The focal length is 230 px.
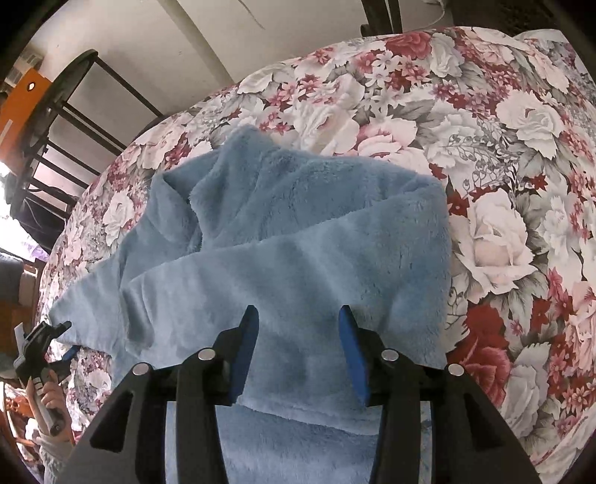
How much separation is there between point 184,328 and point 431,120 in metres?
0.267

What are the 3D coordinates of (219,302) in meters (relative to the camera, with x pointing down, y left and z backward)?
(0.035, 0.056, -0.152)

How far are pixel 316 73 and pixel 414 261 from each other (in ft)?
0.665

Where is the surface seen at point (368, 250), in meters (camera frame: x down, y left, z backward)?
(-0.001, -0.037, -0.118)

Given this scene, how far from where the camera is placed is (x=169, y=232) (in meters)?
0.206

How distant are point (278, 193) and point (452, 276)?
0.133m

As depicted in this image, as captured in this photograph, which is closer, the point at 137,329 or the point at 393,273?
the point at 393,273

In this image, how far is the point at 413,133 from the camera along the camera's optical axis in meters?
0.153

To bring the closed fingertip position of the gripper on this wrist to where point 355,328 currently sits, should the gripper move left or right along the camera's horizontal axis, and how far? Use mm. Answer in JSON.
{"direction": "right", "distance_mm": 24}

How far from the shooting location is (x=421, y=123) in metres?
0.149

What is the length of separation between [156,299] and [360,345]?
192 millimetres

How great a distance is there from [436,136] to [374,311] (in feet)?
0.478

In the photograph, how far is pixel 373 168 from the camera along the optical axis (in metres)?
0.146

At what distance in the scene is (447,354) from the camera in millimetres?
107

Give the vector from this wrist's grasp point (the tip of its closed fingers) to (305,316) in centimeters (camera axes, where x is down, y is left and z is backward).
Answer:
(0.1, -0.3, -0.3)

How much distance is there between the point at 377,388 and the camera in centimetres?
6.3

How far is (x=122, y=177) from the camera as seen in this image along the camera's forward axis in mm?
298

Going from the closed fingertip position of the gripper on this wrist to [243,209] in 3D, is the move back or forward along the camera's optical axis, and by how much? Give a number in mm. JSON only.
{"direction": "forward", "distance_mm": 46}

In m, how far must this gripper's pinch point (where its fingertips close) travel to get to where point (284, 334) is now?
0.016

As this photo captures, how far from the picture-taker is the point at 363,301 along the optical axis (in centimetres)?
11.9

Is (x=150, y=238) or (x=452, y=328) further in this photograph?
(x=150, y=238)

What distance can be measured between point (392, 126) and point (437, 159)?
0.154 feet

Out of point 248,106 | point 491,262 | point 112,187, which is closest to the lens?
point 491,262

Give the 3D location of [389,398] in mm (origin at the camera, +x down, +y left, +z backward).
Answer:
(44, -27, -55)

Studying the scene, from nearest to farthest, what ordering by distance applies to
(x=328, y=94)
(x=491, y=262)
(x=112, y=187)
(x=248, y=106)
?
(x=491, y=262), (x=328, y=94), (x=248, y=106), (x=112, y=187)

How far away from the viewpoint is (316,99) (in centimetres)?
17.7

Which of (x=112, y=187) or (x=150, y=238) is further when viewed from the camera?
(x=112, y=187)
